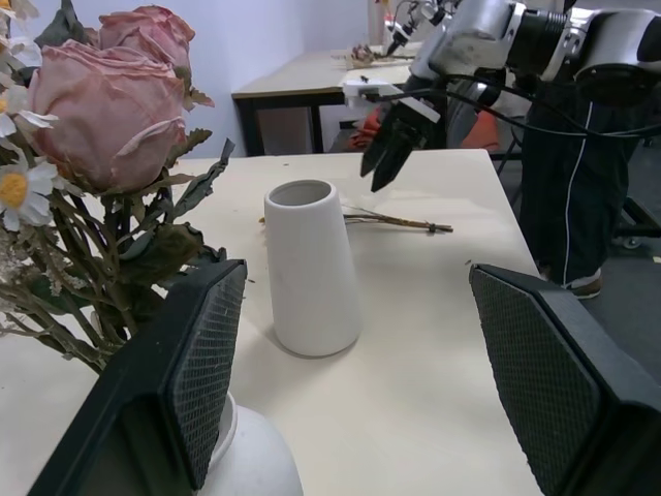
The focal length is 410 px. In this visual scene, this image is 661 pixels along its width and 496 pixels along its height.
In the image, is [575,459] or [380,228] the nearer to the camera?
[575,459]

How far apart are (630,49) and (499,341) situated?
361 mm

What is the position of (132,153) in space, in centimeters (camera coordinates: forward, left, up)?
(12.2, 5.9, 2.9)

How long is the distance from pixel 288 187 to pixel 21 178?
231 millimetres

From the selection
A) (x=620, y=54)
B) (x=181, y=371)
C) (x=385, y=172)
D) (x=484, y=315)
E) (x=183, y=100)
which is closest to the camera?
(x=181, y=371)

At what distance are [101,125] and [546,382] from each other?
0.418 feet

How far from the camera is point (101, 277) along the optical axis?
5.33 inches

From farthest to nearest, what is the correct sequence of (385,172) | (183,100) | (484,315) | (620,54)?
(385,172)
(620,54)
(183,100)
(484,315)

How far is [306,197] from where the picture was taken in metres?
0.336

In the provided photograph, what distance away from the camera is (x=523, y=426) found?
0.077m

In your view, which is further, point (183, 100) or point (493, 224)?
point (493, 224)

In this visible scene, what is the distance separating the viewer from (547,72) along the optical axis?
0.368 meters

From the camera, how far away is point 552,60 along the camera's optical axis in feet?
1.176

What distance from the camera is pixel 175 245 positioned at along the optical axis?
0.433 ft

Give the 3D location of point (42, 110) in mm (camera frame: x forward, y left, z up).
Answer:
(112, 80, 39)

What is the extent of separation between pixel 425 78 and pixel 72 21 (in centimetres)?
33.5

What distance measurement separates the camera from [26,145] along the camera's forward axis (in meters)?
0.110

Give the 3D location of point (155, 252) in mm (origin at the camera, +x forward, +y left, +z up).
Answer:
(134, 57, -1)

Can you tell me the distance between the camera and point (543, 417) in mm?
70

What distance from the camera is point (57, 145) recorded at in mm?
114

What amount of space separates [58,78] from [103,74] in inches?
0.49

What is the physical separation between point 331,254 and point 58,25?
0.738 feet
